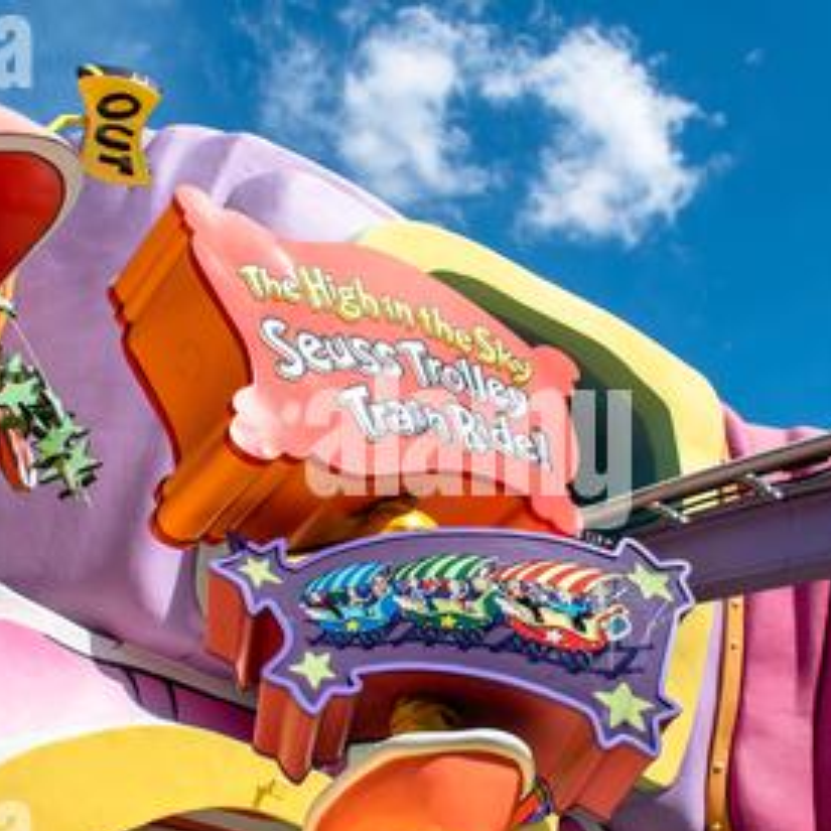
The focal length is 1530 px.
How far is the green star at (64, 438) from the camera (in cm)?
858.6
